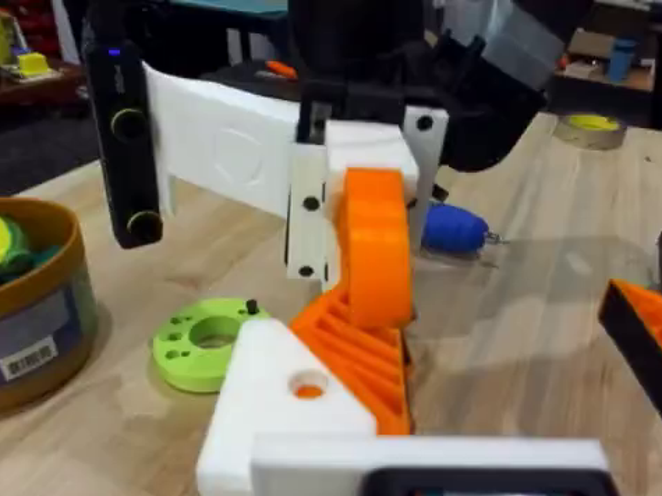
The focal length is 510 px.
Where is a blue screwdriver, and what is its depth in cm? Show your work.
Position in the image: (453, 227)
Endpoints: (464, 209), (464, 252)
Apparent size = 252 - 209 = 43 px
Physical size ≈ 4.3 cm
Distance from the camera = focal length * physical size / apparent size = 510 * 4.3 / 43 = 51.0 cm
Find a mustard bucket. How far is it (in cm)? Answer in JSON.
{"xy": [0, 321], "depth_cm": 29.7}
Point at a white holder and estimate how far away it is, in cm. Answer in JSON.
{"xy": [276, 408], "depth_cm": 9.8}
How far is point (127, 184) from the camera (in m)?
0.284
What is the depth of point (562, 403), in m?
0.363
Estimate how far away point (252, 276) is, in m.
0.475
